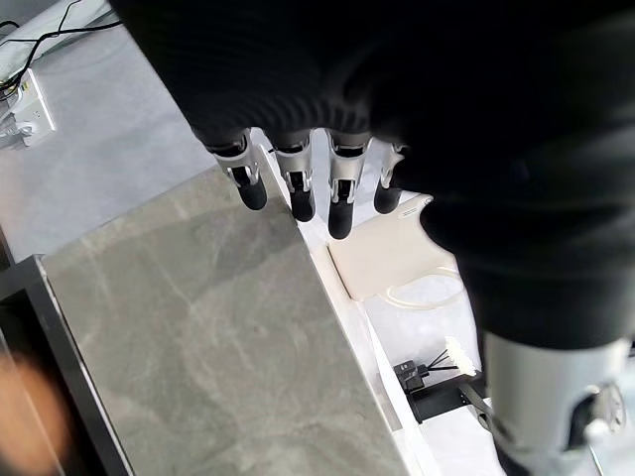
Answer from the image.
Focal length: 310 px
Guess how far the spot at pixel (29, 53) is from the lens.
64.8 centimeters
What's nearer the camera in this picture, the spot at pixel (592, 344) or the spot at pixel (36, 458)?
the spot at pixel (592, 344)
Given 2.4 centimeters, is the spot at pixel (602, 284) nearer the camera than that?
no
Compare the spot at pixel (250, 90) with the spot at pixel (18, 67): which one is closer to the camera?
the spot at pixel (250, 90)
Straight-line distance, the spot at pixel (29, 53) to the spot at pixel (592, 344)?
101.8 centimeters
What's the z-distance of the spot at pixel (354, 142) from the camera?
13.0 centimeters
